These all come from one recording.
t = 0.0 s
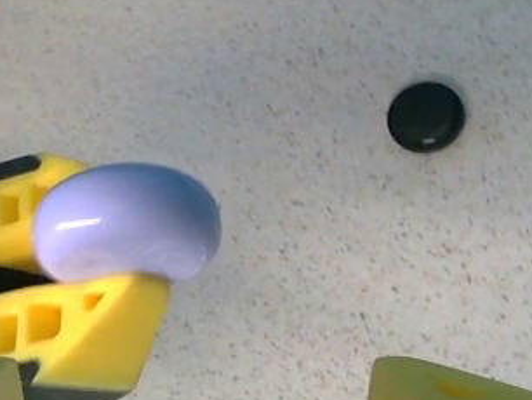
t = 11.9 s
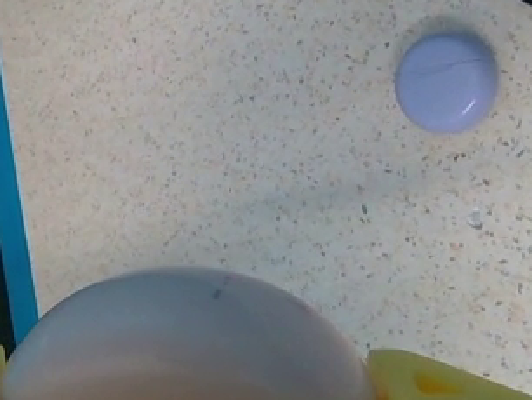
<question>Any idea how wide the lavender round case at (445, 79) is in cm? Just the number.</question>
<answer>4.8</answer>
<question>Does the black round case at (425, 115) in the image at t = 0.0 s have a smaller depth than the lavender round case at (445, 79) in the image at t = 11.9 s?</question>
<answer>No</answer>
